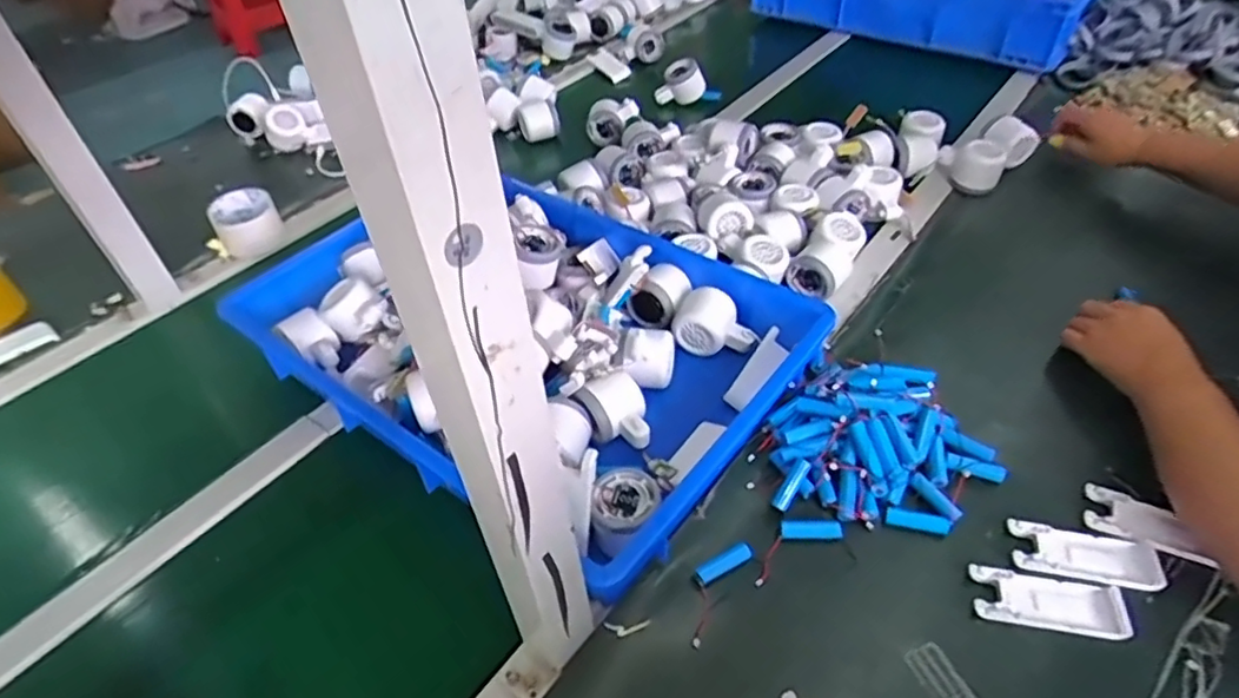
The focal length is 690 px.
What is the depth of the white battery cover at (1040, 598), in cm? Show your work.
Endpoints: (973, 600), (1132, 626)
Actual size ≈ 12.1 cm
Apparent size = √((1132 − 973)² + (626 − 600)²) = 161 px
Distance from the camera = focal length × actual size / apparent size = 690 × 12.1 / 161 = 51.9 cm
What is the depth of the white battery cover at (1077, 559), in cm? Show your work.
Endpoints: (1012, 553), (1167, 582)
Actual size ≈ 12.5 cm
Apparent size = √((1167 − 1012)² + (582 − 553)²) = 158 px
Distance from the camera = focal length × actual size / apparent size = 690 × 12.5 / 158 = 54.6 cm
